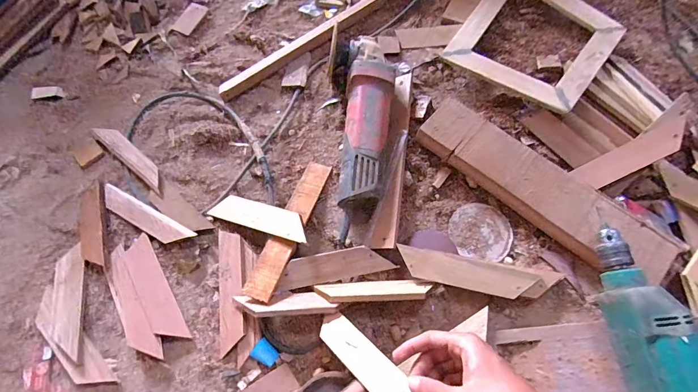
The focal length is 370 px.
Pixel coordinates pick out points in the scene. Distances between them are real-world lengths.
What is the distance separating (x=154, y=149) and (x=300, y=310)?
0.34m

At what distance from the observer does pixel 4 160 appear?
55.4 cm

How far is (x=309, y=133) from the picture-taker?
1.841 ft

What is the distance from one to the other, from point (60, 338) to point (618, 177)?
73.5cm

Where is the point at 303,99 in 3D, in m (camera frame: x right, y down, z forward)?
(-0.072, -0.153, 0.583)

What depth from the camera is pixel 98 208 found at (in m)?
0.52

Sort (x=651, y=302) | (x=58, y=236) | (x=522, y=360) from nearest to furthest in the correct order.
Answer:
(x=651, y=302) → (x=522, y=360) → (x=58, y=236)

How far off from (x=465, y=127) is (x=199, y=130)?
0.39 m

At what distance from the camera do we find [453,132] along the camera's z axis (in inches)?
19.84

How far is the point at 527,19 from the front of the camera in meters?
0.61

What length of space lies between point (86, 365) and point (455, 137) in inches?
21.66

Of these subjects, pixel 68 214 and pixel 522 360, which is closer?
pixel 522 360

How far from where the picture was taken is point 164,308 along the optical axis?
1.529 ft

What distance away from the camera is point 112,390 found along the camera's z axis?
446 mm

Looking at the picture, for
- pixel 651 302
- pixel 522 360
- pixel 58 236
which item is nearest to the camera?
pixel 651 302

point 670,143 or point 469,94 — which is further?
point 469,94

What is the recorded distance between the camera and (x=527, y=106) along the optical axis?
20.82 inches

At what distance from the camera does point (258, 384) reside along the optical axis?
44.2cm

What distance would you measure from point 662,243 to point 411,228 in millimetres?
305

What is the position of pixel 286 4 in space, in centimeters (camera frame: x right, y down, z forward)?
(-11.1, -34.3, 66.0)

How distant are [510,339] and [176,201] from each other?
477mm

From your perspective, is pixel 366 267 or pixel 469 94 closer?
pixel 366 267

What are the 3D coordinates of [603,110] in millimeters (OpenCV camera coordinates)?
(359, -121, 519)
